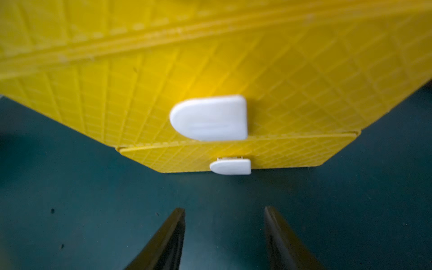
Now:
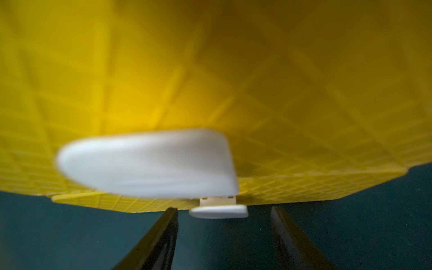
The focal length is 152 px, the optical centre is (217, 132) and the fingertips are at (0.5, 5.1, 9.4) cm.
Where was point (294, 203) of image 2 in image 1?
[286, 169]
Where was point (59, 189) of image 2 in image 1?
[131, 141]
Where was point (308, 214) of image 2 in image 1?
[298, 182]
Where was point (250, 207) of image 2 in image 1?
[252, 169]
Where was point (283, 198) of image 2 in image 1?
[277, 162]
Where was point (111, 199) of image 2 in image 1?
[157, 154]
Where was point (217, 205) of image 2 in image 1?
[230, 159]
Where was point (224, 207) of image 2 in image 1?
[235, 161]
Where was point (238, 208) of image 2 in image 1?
[244, 162]
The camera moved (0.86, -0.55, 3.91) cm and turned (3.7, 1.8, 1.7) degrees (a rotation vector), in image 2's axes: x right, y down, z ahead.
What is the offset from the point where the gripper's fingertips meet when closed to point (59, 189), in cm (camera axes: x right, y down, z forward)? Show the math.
Match in image 1: (131, 141)
Lens distortion: small
Without the rotation = (131, 141) rotated by (-3.7, -1.8, -1.7) degrees = (124, 154)
Disparity in x = 124 - 59 = 65 px
Pixels from centre = 124 - 217 = -93 px
Depth = (focal length * move right - pixels from centre * move ahead) / disparity = (152 * 0.86 - (-93) * 3.91) / 65 = (130.72 - (-363.63)) / 65 = 494.35 / 65 = 7.6 cm
Right of the camera ≈ -8.0 cm
Down from the camera ≈ 2.7 cm
Offset = (right, down, depth) - fingertips = (-8.0, 2.7, 7.6) - (0.5, 5.1, 9.4) = (-8.5, -2.4, -1.8) cm
Between the fingers? no
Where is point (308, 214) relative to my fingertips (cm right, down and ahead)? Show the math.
Match in image 1: (298, 182)
Lens distortion: small
Without the rotation = (298, 182) rotated by (-3.7, -1.8, -1.7) degrees = (295, 190)
Disparity in y = 190 - 214 = -24 px
Pixels from centre = 190 - 132 = 58 px
Depth = (focal length * move down - pixels from centre * move ahead) / disparity = (152 * (-0.55) - 58 * 3.91) / (-24) = (-83.6 - 226.78) / (-24) = -310.38 / (-24) = 12.9 cm
Right of the camera ≈ 7.7 cm
Down from the camera ≈ 6.5 cm
Offset = (right, down, depth) - fingertips = (7.7, 6.5, 12.9) - (0.5, 5.1, 9.4) = (7.2, 1.4, 3.5) cm
Between the fingers? no
